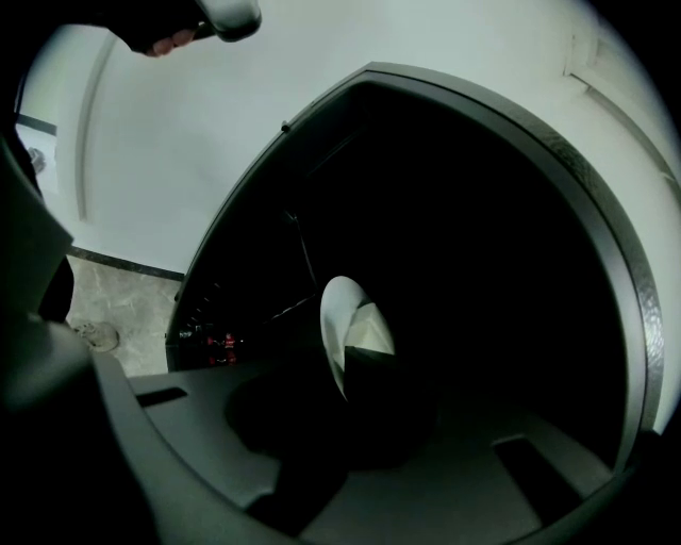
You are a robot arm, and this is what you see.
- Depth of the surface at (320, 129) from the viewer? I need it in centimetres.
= 11.4
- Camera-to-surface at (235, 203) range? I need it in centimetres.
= 15.4
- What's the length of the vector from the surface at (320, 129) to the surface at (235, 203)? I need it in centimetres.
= 11.8
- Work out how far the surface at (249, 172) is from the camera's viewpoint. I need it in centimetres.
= 13.8
